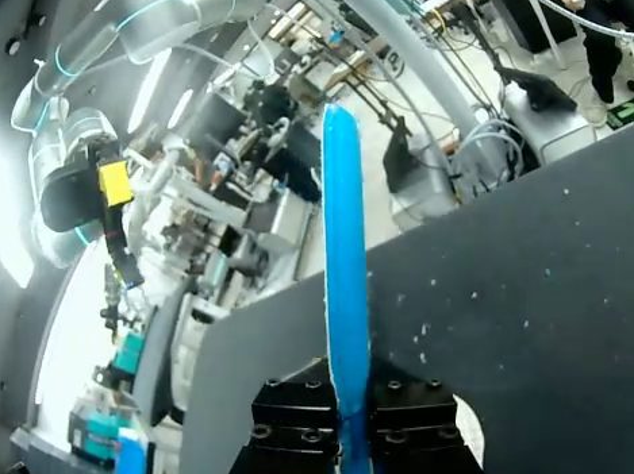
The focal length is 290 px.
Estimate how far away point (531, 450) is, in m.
0.105
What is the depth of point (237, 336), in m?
0.428
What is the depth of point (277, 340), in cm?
33.5
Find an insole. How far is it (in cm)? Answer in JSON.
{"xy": [345, 261], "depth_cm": 8.3}
